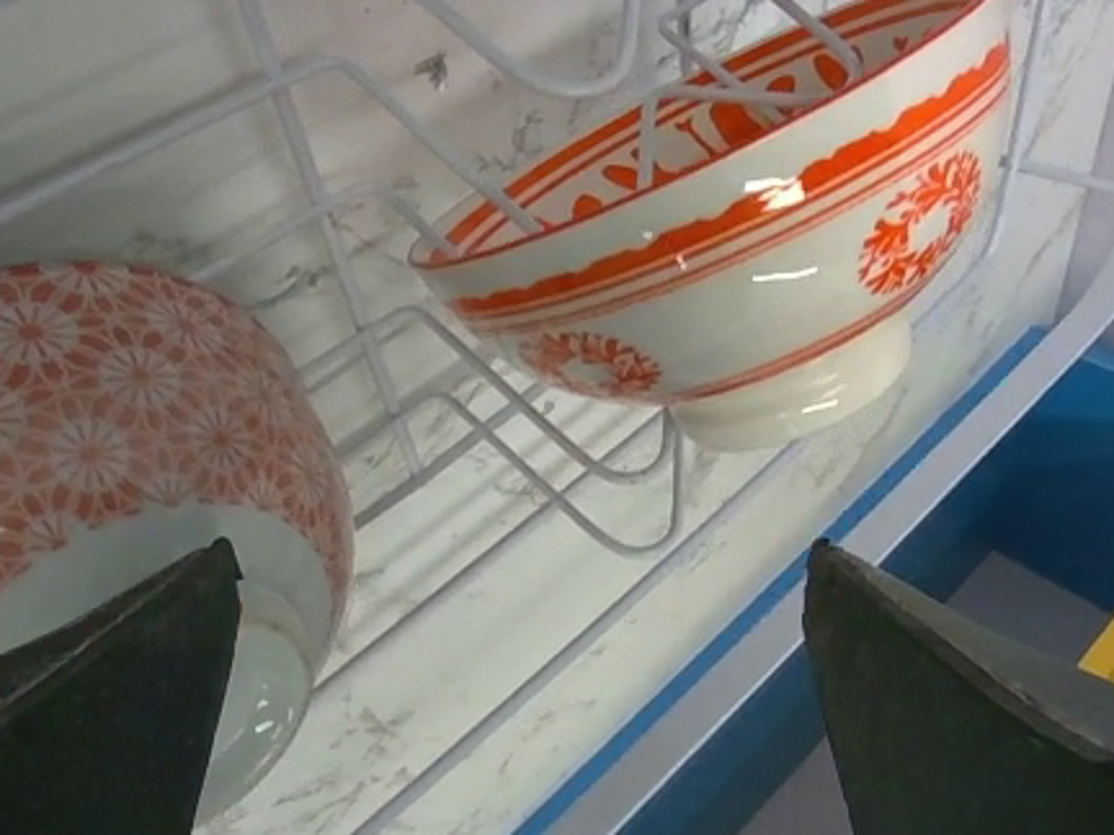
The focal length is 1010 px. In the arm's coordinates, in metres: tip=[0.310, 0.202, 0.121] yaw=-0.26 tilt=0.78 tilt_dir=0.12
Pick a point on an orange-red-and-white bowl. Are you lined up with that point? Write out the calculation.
Orange-red-and-white bowl: at (731, 292)
Where the gripper would land if it went straight down: (172, 315)
Offset right in the picture ≈ 0.037 m
Offset up in the picture ≈ 0.035 m
Picture right, in the arm's axes = (cos(yaw), sin(yaw)) = (cos(-0.26), sin(-0.26)) = (0.966, -0.257)
Picture up, in the arm's axes = (-sin(yaw), cos(yaw)) = (0.257, 0.966)
Move = offset right × picture right + offset up × picture up = 0.037 × (0.966, -0.257) + 0.035 × (0.257, 0.966) = (0.045, 0.024) m
New position = tip + move = (0.310, 0.202) + (0.045, 0.024) = (0.355, 0.226) m
Distance to move = √(0.045² + 0.024²) = 0.051 m
Lined up (within 0.02 m)? 0.051 ≥ 0.02, so no
